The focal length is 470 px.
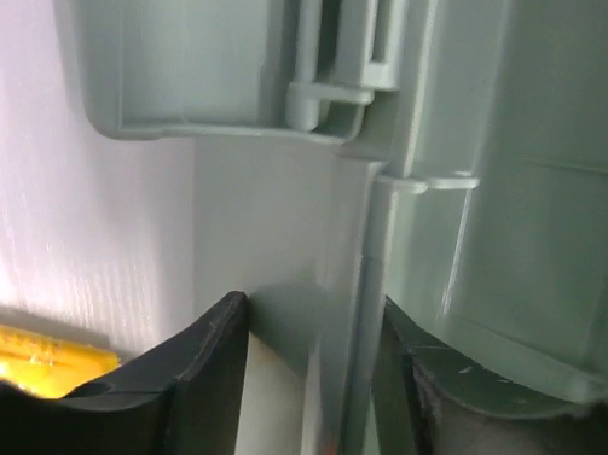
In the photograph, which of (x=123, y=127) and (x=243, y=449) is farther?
(x=243, y=449)

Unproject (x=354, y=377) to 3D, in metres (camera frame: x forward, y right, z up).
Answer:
(0.103, 0.011, -0.033)

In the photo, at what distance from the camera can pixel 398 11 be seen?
81mm

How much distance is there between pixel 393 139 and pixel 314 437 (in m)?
0.073

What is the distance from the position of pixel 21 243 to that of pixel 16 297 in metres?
0.019

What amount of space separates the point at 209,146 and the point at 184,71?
87 millimetres

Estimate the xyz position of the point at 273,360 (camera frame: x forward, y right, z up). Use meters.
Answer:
(0.133, -0.009, -0.038)

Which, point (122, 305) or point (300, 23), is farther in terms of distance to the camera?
point (122, 305)

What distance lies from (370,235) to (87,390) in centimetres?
5.7

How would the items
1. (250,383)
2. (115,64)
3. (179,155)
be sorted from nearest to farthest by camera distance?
(115,64), (250,383), (179,155)

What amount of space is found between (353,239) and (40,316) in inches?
4.89

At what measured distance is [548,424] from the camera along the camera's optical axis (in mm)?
43

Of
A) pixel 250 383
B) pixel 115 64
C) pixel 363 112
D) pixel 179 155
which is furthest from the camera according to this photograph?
pixel 179 155

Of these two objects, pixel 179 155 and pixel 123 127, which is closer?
pixel 123 127

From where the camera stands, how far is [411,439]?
0.282 ft

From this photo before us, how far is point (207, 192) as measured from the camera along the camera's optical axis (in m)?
0.168

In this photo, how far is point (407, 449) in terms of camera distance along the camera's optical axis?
9.0 cm

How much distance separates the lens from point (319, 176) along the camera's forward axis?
0.105m

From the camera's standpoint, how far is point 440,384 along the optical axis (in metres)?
0.076

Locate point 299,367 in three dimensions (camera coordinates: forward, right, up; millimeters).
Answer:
(121, -1, -36)

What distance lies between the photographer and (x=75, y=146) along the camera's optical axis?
0.156 m

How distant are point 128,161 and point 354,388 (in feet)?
0.375

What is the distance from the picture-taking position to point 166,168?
0.177 m
